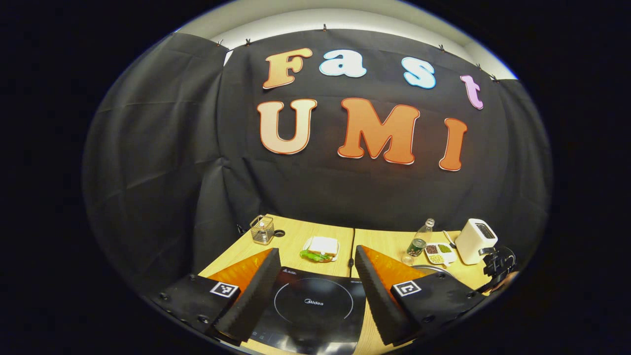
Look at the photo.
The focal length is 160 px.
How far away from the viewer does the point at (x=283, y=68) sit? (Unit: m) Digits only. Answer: 0.603
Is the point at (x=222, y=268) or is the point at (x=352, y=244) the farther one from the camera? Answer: point at (x=352, y=244)
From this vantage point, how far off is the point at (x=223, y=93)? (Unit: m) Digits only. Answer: 0.670
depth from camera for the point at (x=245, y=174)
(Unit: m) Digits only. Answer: 0.841
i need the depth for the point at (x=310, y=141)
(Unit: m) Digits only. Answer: 0.696
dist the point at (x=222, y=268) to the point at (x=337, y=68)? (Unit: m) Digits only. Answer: 1.022
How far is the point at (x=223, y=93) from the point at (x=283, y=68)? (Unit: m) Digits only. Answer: 0.387
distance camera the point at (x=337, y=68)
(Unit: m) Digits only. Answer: 0.551
